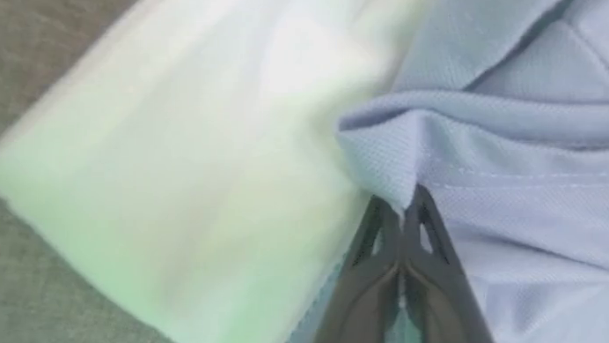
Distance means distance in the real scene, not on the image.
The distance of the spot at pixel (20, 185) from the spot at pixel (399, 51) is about 8 centimetres.
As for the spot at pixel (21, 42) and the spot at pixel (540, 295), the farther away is the spot at pixel (540, 295).
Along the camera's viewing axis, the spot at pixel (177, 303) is 11 centimetres out.
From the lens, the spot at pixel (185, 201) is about 10 centimetres away.
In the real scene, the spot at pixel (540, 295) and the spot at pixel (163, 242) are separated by 12 centimetres, point to point.
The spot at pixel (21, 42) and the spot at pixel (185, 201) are 4 centimetres apart.
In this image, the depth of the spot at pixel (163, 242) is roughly 10 centimetres.
